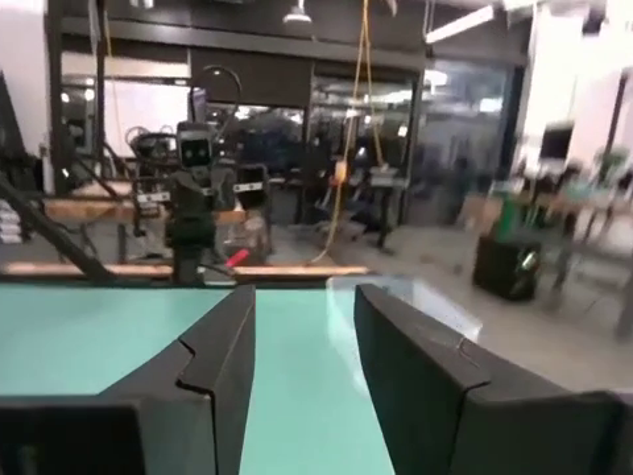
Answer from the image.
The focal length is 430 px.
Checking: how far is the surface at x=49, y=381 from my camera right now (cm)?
41

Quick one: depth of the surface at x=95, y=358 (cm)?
46

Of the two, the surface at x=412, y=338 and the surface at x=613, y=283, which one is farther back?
surface at x=613, y=283

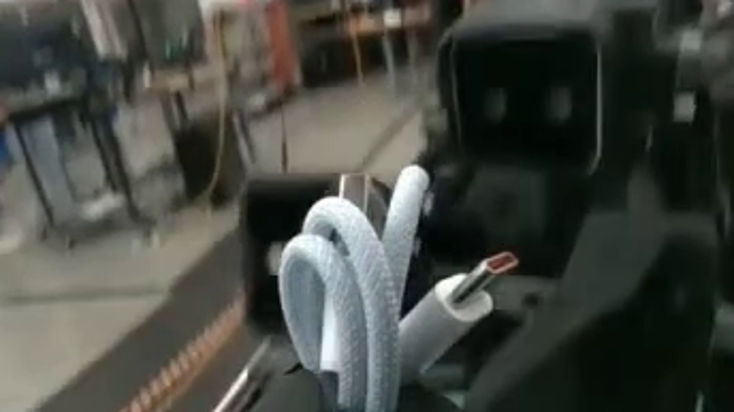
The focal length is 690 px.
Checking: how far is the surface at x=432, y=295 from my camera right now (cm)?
11

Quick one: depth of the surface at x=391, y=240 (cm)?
11

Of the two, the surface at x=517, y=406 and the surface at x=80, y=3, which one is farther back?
surface at x=80, y=3

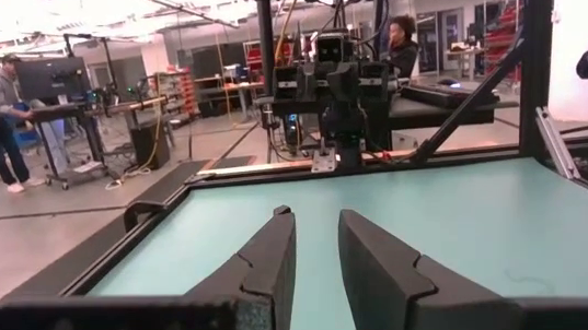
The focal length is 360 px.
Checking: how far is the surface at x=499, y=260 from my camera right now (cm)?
49

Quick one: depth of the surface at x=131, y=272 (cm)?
58

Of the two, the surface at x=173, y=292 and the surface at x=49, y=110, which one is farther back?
surface at x=49, y=110

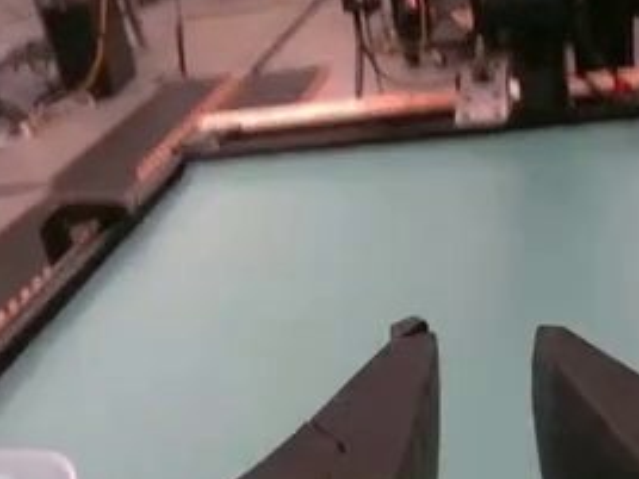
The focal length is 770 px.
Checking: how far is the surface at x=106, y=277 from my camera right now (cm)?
72

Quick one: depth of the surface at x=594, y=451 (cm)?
7

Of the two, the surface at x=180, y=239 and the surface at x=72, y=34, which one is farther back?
surface at x=72, y=34

